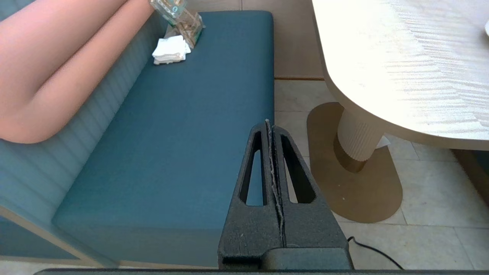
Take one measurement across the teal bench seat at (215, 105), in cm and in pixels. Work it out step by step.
Real size ~ 127.6 cm
Endpoints: (123, 260), (270, 14)
Apparent size = sqrt((270 - 123)**2 + (260 - 14)**2) = 287 px
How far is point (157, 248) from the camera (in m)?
0.715
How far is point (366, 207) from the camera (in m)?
1.052
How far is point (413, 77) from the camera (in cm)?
41.3
